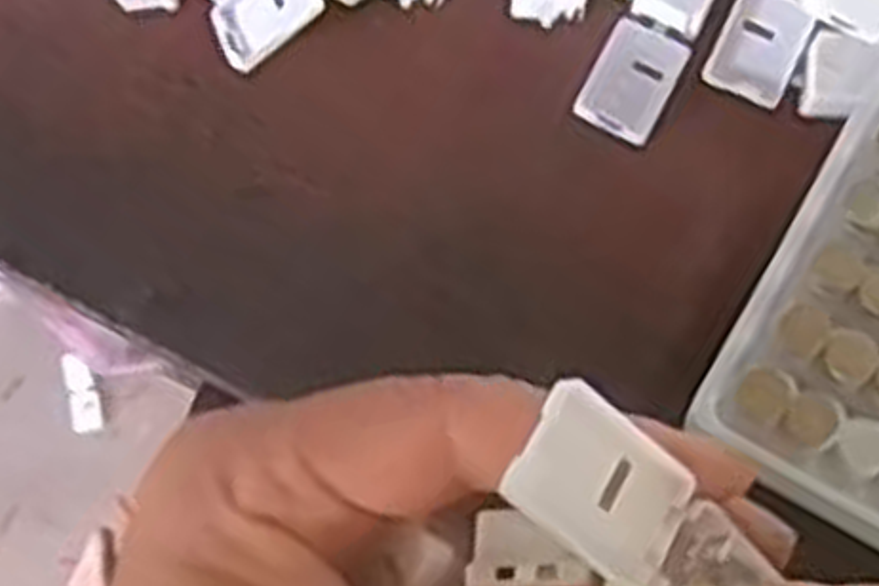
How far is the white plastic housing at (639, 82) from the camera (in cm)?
36.8
